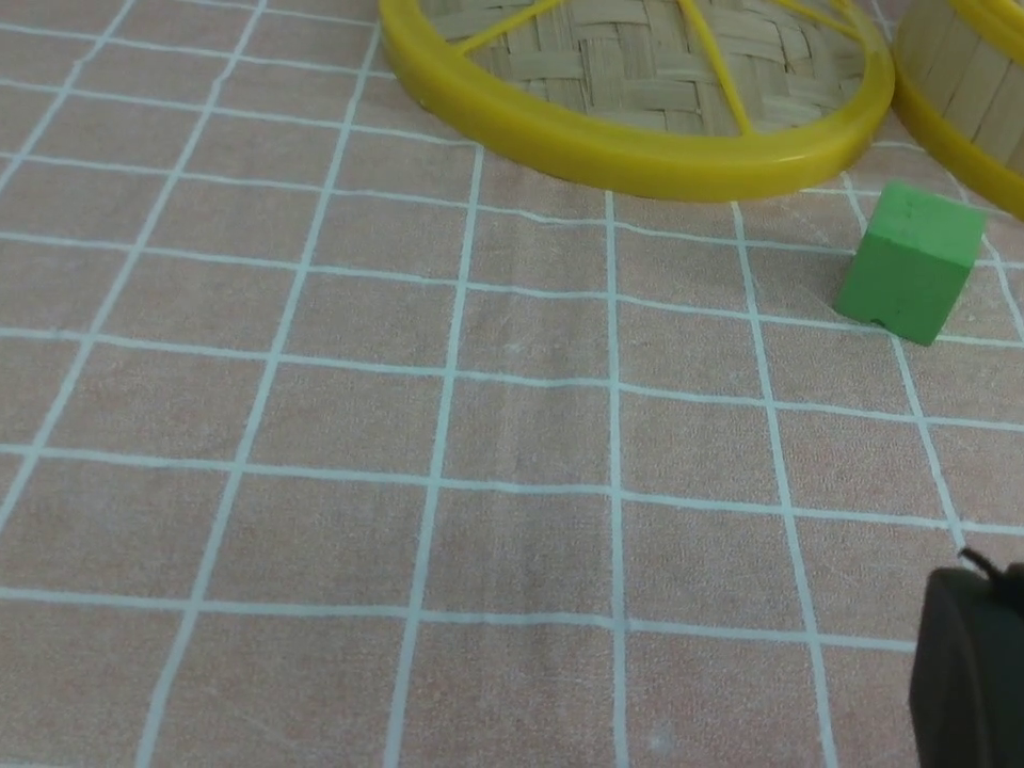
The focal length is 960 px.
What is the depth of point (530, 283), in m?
0.337
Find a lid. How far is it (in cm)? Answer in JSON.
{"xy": [618, 150], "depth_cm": 37.4}
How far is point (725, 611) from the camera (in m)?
0.255
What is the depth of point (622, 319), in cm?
33.1
